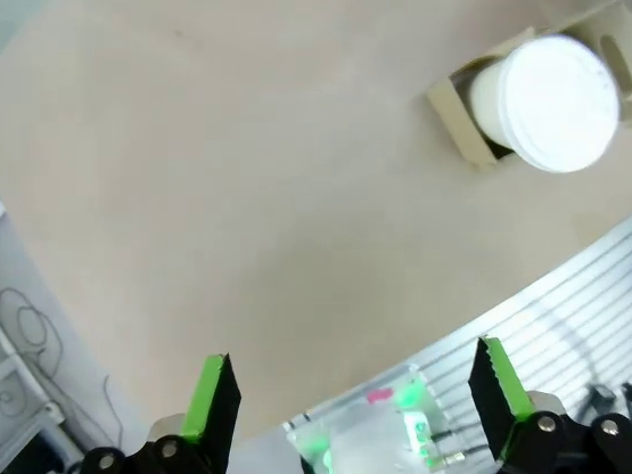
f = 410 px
The depth of pixel x=604, y=239 exceeds that of pixel x=71, y=88 by 0.131 metres.
Between pixel x=13, y=348 and pixel x=385, y=131, the lens is nearest to pixel x=385, y=131.
Seen from the camera, pixel x=42, y=244 lies at a depth of 0.446 metres.
From the lens, pixel x=107, y=185 is about 0.426 metres away.
